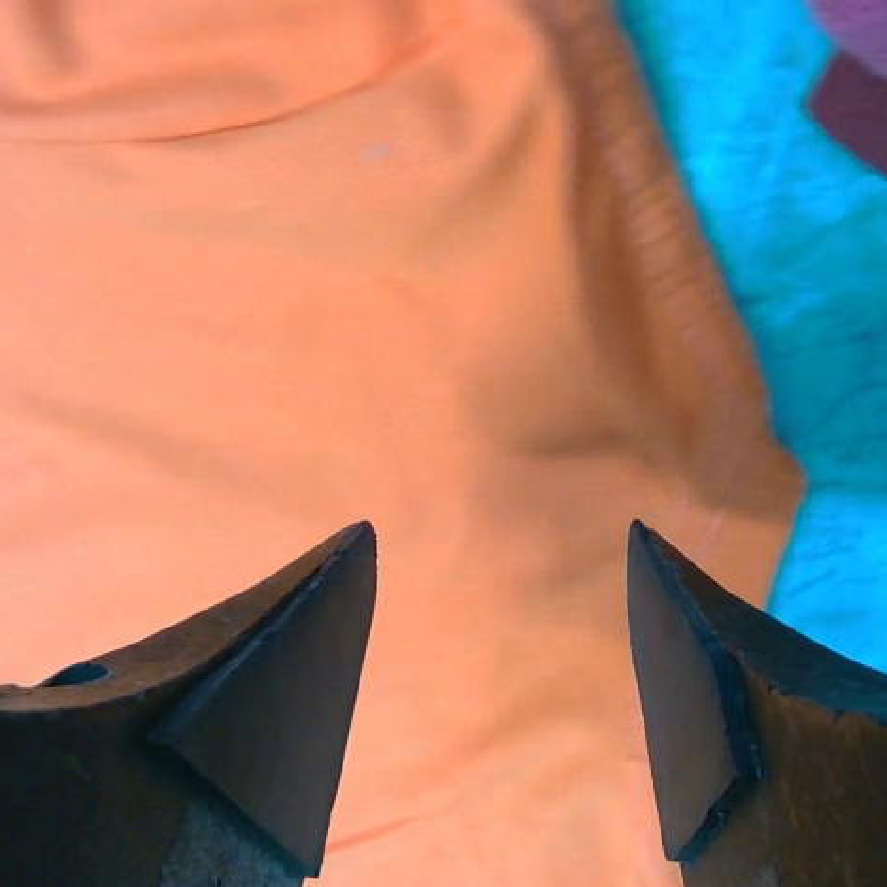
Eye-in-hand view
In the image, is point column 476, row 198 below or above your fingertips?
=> Above.
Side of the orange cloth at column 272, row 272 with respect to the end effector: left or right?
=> Left.
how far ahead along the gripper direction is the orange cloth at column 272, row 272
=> 0.059 m.
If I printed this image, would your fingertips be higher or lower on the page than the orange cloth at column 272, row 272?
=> Lower.
